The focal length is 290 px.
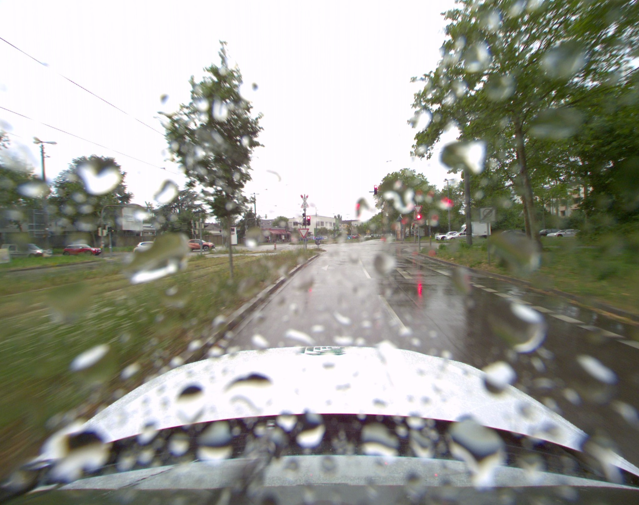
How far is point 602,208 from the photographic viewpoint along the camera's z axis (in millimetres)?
19686

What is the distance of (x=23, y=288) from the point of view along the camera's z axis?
385 inches

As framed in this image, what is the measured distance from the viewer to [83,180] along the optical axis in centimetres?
4733

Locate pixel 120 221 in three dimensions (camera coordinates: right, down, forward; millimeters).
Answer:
(-40716, -6387, 59413)

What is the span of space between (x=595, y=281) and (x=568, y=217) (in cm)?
7645

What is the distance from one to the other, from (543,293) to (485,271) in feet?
13.5

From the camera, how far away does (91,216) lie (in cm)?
4960

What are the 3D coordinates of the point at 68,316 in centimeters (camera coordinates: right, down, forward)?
(-347, 87, 408)

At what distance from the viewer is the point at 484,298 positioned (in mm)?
7082

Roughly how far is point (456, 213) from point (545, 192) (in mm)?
14049

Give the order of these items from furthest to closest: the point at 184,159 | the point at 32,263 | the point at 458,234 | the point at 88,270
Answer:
the point at 458,234, the point at 32,263, the point at 88,270, the point at 184,159

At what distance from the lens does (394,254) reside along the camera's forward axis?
23073mm

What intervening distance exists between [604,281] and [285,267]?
1038 cm

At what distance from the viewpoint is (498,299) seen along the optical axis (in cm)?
701

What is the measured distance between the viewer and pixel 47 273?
11532mm

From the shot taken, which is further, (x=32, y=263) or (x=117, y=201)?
(x=117, y=201)

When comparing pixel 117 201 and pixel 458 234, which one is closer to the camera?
pixel 458 234

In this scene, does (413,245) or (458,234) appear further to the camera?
(458,234)

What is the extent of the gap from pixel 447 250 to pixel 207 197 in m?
15.8

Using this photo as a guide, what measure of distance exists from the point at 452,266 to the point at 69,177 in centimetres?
6555

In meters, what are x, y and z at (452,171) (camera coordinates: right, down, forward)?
(11.83, -7.13, 25.83)

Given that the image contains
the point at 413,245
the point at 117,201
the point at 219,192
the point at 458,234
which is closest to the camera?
the point at 219,192

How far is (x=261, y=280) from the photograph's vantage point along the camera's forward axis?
361 inches
